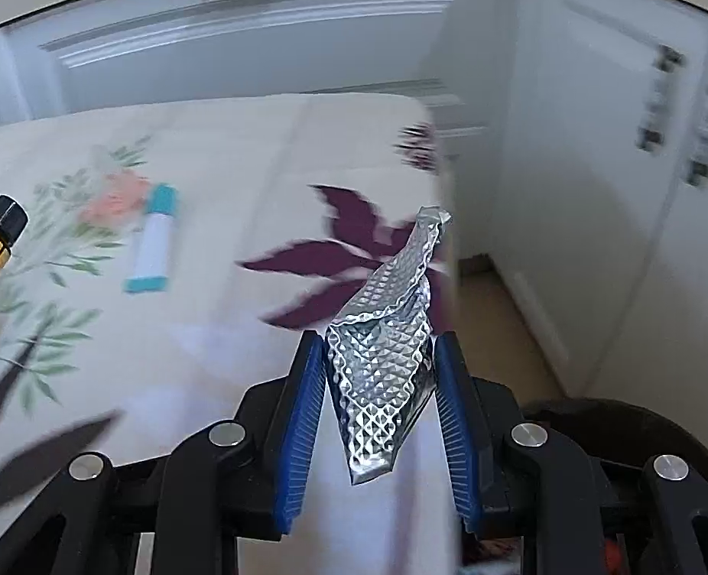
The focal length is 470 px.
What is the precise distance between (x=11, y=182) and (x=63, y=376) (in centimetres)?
26.2

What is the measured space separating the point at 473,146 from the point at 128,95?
0.593 metres

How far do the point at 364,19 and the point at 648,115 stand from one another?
1.388 ft

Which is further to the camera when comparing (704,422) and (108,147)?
(704,422)

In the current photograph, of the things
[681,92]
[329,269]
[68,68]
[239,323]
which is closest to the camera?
[239,323]

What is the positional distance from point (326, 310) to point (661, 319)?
0.453 metres

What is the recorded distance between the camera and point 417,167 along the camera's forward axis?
0.307 m

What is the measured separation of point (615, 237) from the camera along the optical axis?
1.771ft

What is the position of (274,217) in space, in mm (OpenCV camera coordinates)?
(-47, -41, 276)

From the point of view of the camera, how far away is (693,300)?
41.4 cm

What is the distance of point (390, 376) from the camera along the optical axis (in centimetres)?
11.8

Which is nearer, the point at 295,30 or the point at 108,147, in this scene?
the point at 108,147

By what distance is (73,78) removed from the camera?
575 millimetres

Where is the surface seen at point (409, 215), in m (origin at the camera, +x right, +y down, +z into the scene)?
(0.032, -0.042, 0.270)

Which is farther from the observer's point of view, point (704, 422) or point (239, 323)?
point (704, 422)

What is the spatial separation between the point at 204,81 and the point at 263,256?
0.502 metres

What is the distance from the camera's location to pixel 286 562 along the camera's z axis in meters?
0.140

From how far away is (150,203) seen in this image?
0.280 m

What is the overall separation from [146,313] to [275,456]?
172mm

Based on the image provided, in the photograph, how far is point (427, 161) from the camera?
0.316 m

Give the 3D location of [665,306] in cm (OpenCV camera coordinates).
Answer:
(36.0, 3.2, 46.4)

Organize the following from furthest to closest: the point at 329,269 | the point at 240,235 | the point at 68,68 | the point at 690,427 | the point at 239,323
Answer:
the point at 68,68, the point at 690,427, the point at 240,235, the point at 329,269, the point at 239,323

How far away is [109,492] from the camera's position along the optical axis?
0.068 metres
